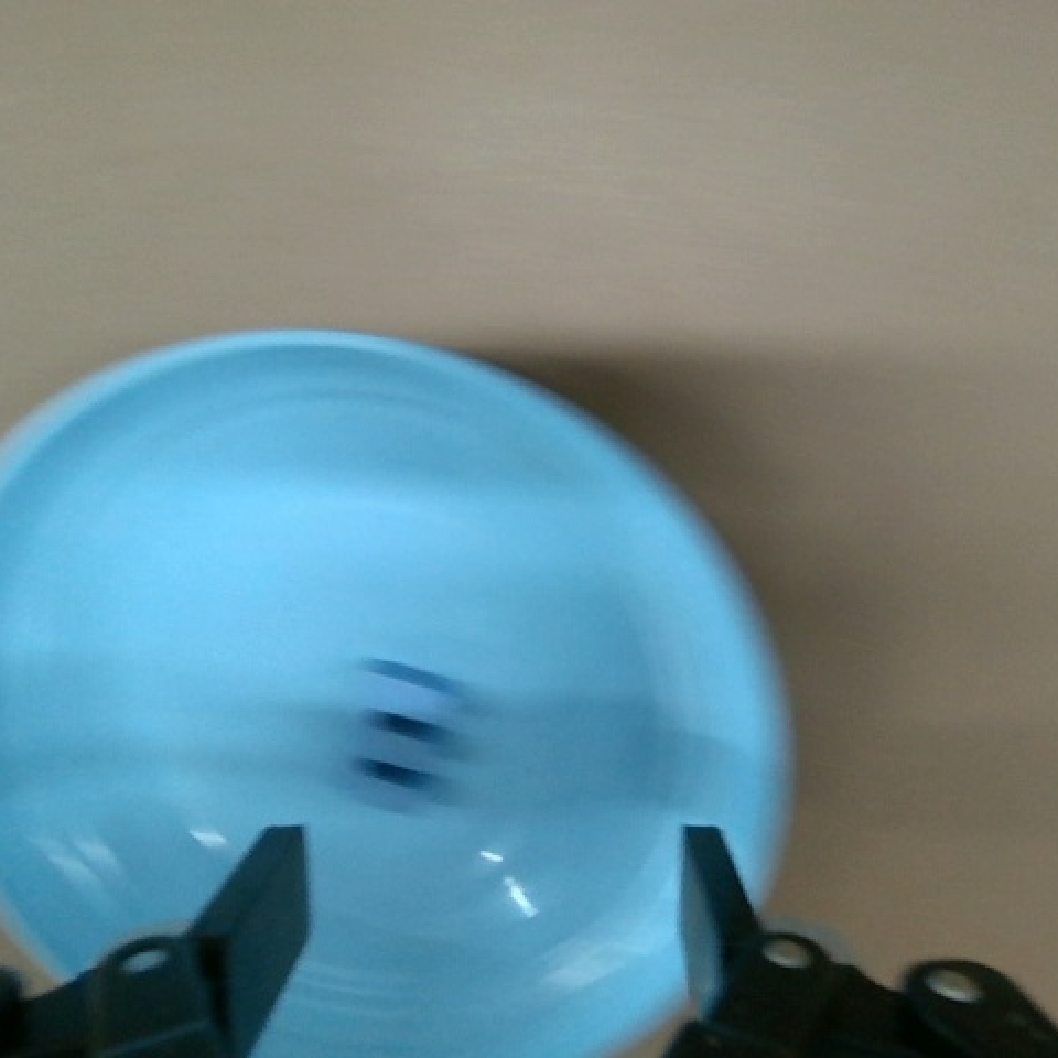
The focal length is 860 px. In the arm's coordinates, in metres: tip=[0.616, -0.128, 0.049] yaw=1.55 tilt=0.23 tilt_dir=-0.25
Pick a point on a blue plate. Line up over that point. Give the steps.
Blue plate: pixel (168, 554)
Going straight down, the gripper lands at: (514, 735)
Gap right in the image ~ -0.079 m
Gap up in the image ~ 0.047 m
Image right, in the arm's axes = (cos(yaw), sin(yaw)) = (cos(1.55), sin(1.55)) = (0.021, 1.000)
Image up, in the arm's axes = (-sin(yaw), cos(yaw)) = (-1.000, 0.021)
Move = gap right * image right + gap up * image up = -0.079 * (0.021, 1.000) + 0.047 * (-1.000, 0.021) = (-0.049, -0.078) m
Goal = tip + move = (0.616, -0.128) + (-0.049, -0.078) = (0.567, -0.206) m
Distance to move = sqrt((-0.049)**2 + (-0.078)**2) = 0.092 m
Lined up already (within 0.02 m)? 0.092 >= 0.02, so no
